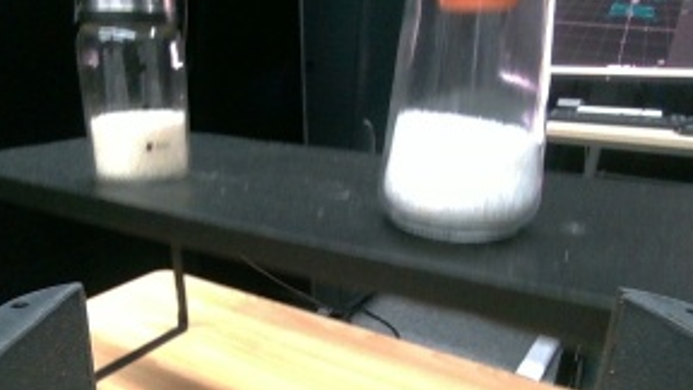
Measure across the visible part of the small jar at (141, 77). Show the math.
Physical size ≈ 5.9 cm
Opposite edges: (81, 79), (187, 76)
Apparent size = sqrt((187 - 81)^2 + (79 - 76)^2) = 106 px
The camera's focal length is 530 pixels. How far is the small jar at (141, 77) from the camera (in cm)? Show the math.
Depth = focal length * physical size / apparent size = 530 * 5.9 / 106 = 29.5 cm
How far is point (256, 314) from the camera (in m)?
0.479
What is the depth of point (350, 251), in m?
0.201
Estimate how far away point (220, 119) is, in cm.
148.7
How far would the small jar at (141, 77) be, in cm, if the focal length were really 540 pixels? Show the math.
Depth = focal length * physical size / apparent size = 540 * 5.9 / 106 = 30.1 cm
